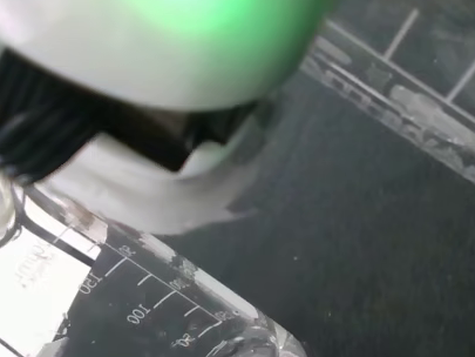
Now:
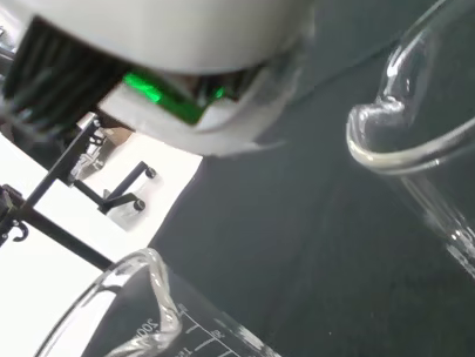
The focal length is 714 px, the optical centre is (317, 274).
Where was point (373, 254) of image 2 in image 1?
[350, 161]
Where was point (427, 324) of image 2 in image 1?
[405, 227]
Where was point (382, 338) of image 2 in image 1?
[353, 253]
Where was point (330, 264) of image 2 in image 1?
[302, 183]
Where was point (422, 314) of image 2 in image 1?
[400, 216]
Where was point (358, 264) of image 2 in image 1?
[332, 176]
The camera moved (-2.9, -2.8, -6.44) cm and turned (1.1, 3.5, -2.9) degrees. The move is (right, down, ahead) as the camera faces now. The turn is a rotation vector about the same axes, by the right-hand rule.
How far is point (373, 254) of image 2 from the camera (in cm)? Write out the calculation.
Same point in image 1: (350, 161)
Lens distortion: small
Corrected for the turn = (350, 161) rotated by (-1.1, -3.5, 2.9) degrees = (312, 176)
Shift in y = 176 − 254 = -78 px
Pixels from centre = 176 − 274 = -98 px
Depth = (focal length × move down − pixels from centre × move ahead) ÷ shift = (714 × (-2.8) − (-98) × (-6.44)) ÷ (-78) = (-1999.2 − 631.12) ÷ (-78) = -2630.32 ÷ (-78) = 33.7 cm
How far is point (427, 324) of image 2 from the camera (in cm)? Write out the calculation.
Same point in image 1: (405, 227)
Lens distortion: small
Corrected for the turn = (405, 227) rotated by (-1.1, -3.5, 2.9) degrees = (363, 244)
Shift in y = 244 − 324 = -80 px
Pixels from centre = 244 − 274 = -30 px
Depth = (focal length × move down − pixels from centre × move ahead) ÷ shift = (714 × (-2.8) − (-30) × (-6.44)) ÷ (-80) = (-1999.2 − 193.2) ÷ (-80) = -2192.4 ÷ (-80) = 27.4 cm
